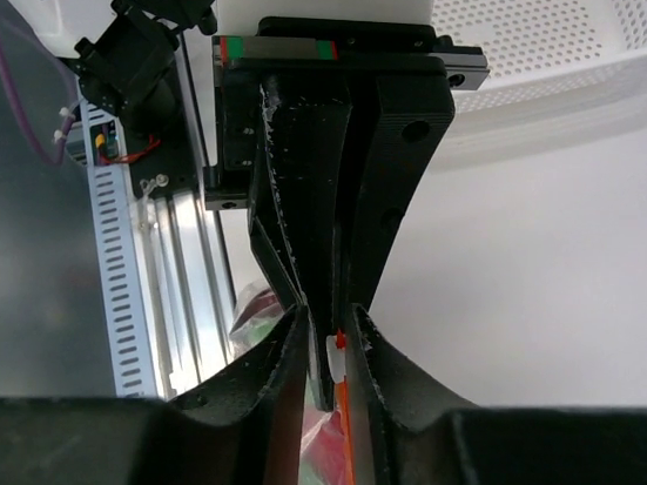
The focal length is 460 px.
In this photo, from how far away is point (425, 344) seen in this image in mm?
446

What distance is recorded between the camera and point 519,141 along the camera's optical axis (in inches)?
19.72

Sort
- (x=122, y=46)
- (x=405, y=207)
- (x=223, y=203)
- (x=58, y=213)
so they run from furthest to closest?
(x=58, y=213), (x=122, y=46), (x=223, y=203), (x=405, y=207)

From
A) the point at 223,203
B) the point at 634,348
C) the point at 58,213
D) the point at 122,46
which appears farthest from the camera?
the point at 58,213

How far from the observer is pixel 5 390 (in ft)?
1.478

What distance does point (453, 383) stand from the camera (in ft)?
1.426

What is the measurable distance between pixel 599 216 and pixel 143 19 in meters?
0.478

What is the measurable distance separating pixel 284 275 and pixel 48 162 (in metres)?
0.460

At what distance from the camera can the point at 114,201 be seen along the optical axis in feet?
1.654

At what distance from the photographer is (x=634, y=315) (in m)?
0.442

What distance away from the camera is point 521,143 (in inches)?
19.68

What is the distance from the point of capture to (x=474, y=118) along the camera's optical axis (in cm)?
51.0

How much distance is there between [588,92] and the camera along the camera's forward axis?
512 millimetres

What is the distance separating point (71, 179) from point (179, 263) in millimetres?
165

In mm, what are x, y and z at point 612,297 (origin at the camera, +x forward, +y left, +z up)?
(448, -290, -55)

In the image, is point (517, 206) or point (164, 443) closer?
point (164, 443)

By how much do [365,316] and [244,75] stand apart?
0.072 m

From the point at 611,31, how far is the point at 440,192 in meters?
0.283

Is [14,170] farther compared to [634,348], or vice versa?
[14,170]

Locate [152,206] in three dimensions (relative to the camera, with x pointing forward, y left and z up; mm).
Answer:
(501, 184, 39)

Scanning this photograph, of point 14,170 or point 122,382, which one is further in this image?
point 14,170

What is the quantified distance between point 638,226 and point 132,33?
521 millimetres

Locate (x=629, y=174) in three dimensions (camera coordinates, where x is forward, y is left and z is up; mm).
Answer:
(484, -331, 74)
